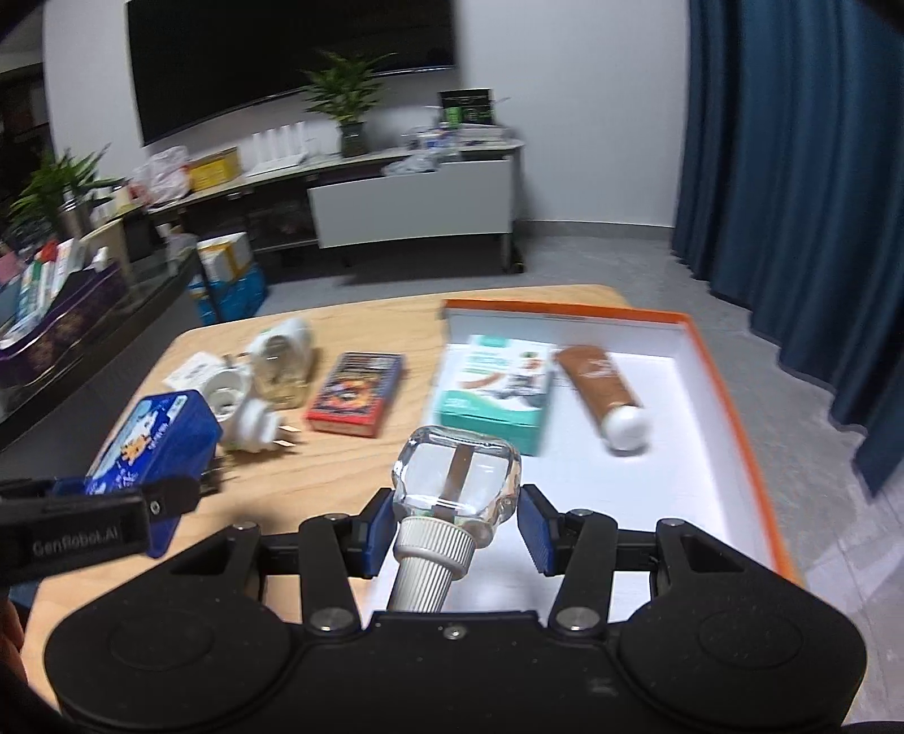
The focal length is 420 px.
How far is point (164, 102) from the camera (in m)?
1.10
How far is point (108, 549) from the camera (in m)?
0.09
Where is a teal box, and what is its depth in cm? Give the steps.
Pixel: (497, 396)
Opposite edges: (453, 384), (547, 401)
Size in the image = √((547 − 453)² + (401 − 384)²) = 96 px
True size ≈ 6.8 cm
Distance from the camera = focal length × true size ÷ size in the image = 420 × 6.8 ÷ 96 = 29.8 cm
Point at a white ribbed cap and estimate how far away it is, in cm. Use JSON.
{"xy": [434, 551], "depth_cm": 11.1}
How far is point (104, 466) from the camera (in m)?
0.16
